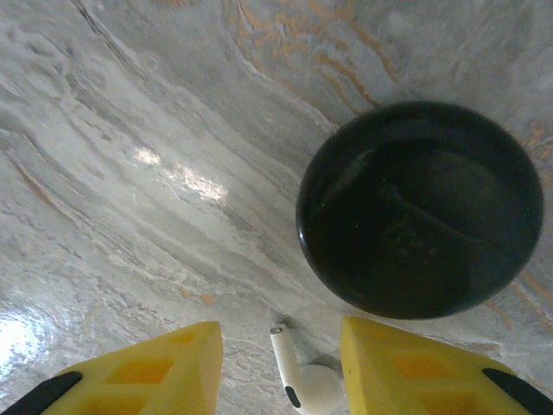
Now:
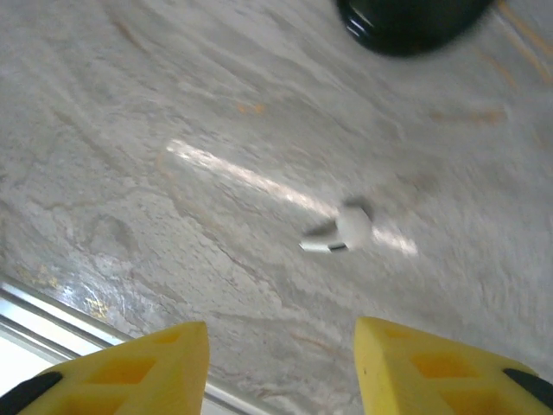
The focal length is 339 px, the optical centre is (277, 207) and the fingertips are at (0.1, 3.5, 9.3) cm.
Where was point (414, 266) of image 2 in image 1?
out of view
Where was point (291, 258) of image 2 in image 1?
out of view
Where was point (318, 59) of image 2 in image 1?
[279, 261]
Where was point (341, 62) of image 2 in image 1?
[304, 267]
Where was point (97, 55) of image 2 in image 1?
[5, 209]
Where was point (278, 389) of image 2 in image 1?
out of view
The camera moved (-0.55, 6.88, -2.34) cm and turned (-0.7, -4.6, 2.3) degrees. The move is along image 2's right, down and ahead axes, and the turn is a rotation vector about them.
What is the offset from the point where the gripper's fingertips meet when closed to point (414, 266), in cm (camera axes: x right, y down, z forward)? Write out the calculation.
In image 1: out of view, so can't triangulate
Depth ~ 14.6 cm
Right of the camera = (x - centre x) * depth / focal length = (414 - 277) * 14.6 / 339 = 5.9 cm
Down from the camera = (y - centre y) * depth / focal length = (266 - 207) * 14.6 / 339 = 2.5 cm
From the fingertips = (right, down, depth) - fingertips = (5.9, 2.5, 14.6) - (0.1, 3.5, 9.3) = (5.8, -1.0, 5.3) cm
If I closed now, would that point be between the fingertips? no
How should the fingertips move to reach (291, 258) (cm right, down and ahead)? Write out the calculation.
In image 1: out of view, so can't triangulate
Depth ~ 16.2 cm
Right of the camera = (x - centre x) * depth / focal length = (291 - 277) * 16.2 / 339 = 0.7 cm
Down from the camera = (y - centre y) * depth / focal length = (258 - 207) * 16.2 / 339 = 2.4 cm
From the fingertips = (right, down, depth) - fingertips = (0.7, 2.4, 16.2) - (0.1, 3.5, 9.3) = (0.6, -1.1, 6.9) cm
If I closed now, would that point be between the fingertips? no
